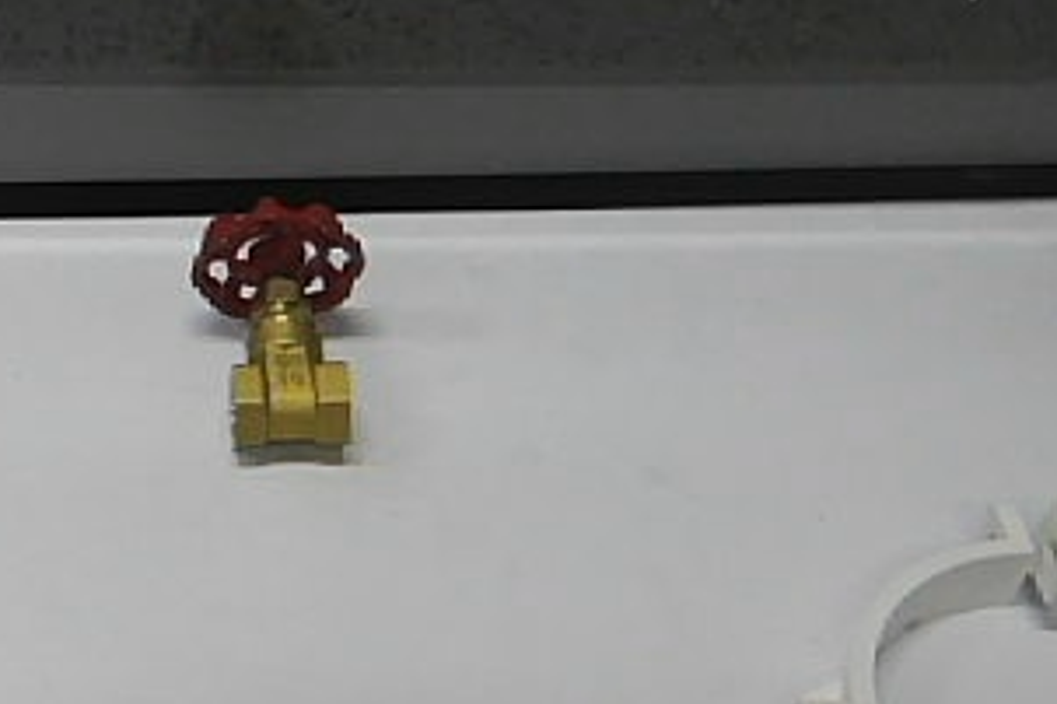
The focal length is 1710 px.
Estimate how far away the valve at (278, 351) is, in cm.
51.6
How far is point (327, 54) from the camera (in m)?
0.54
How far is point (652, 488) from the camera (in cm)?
49.0
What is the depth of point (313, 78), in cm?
54.6
